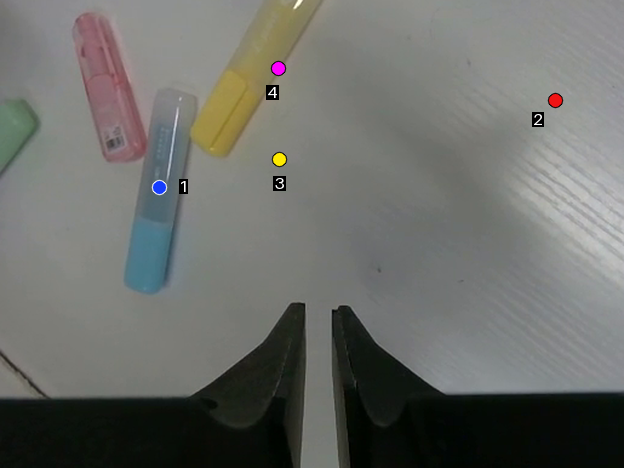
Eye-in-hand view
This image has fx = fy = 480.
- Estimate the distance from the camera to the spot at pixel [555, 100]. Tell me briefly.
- Close to 8.1 in.
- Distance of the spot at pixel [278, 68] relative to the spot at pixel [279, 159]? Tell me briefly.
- Straight line: 1.8 in.
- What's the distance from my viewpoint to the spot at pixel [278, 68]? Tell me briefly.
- I'd estimate 9.6 in.
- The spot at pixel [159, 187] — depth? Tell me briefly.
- About 10.6 in from the camera.
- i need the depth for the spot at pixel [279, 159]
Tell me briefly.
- Its depth is about 10.0 in.
